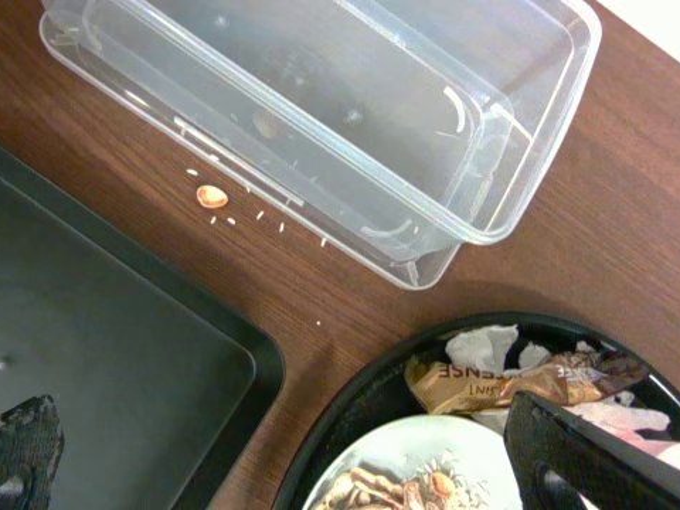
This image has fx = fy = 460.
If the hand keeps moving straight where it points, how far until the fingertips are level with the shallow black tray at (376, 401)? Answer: 15.7 cm.
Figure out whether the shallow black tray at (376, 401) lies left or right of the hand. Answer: Right, no doubt.
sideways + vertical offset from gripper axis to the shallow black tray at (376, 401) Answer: You'd move 5.8 cm right and 14.5 cm down.
